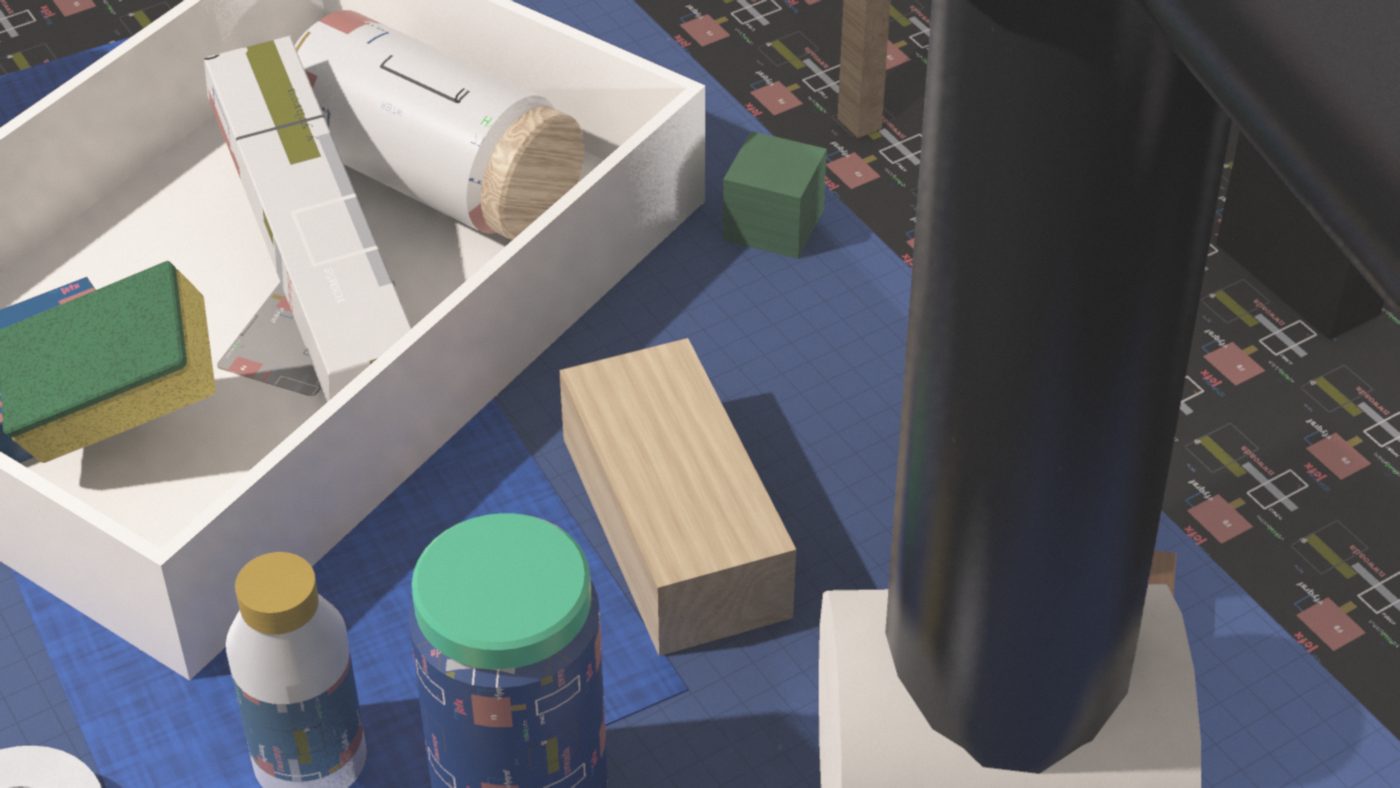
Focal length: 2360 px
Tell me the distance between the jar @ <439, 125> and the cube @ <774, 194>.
Roughly 16.8 cm

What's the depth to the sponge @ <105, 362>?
Roughly 103.2 cm

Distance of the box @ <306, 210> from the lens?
Roughly 111.6 cm

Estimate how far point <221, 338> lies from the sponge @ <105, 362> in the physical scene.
Roughly 11.5 cm

